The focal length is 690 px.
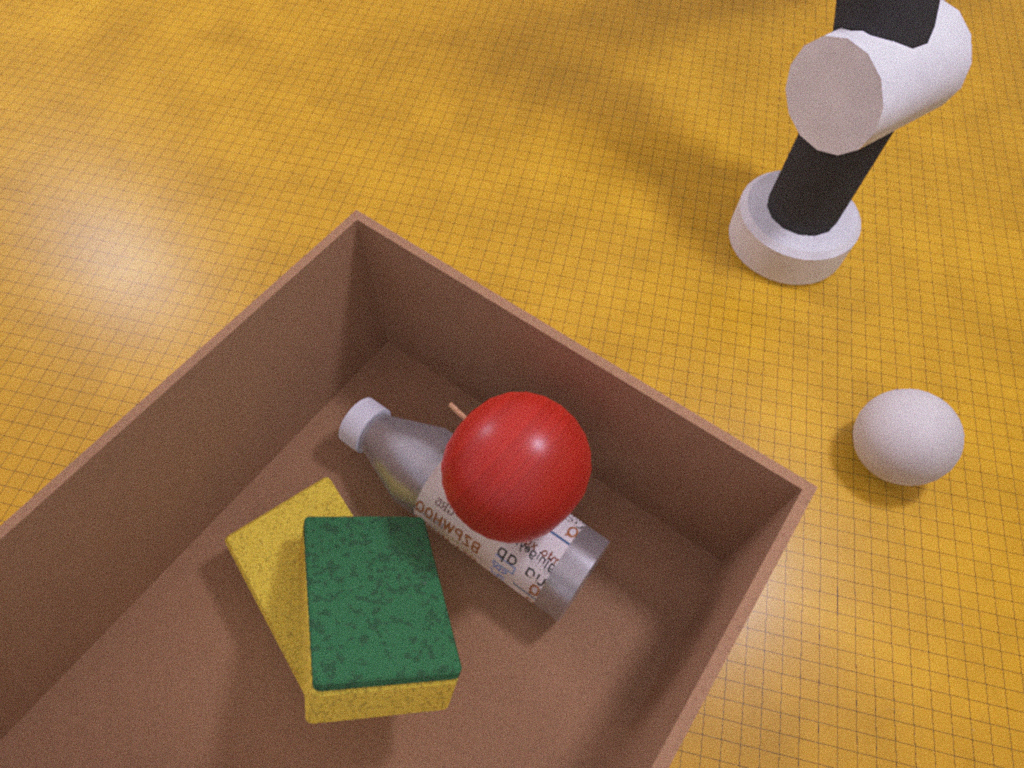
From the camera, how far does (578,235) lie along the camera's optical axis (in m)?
0.513

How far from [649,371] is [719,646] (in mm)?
225

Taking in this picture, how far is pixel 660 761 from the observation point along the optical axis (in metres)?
0.241

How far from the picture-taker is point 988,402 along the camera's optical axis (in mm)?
451

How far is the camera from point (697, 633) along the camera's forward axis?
323 mm

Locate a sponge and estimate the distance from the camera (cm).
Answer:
(373,620), 30.2 cm

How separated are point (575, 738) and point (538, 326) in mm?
208

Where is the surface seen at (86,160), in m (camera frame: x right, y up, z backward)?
(-0.333, 0.175, -0.540)

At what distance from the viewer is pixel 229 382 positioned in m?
0.343

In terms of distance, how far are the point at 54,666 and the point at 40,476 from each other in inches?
4.75

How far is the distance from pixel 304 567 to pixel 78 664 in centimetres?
14.5

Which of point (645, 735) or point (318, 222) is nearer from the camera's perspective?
point (645, 735)

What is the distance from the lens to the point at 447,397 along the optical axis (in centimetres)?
44.1

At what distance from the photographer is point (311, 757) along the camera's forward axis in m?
0.342

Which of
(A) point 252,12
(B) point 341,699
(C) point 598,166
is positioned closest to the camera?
(B) point 341,699

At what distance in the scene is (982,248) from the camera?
1.691 feet

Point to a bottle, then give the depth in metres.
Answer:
[422,494], 0.365 metres

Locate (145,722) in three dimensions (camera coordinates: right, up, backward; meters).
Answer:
(-0.184, -0.170, -0.348)

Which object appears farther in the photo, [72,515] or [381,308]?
[381,308]
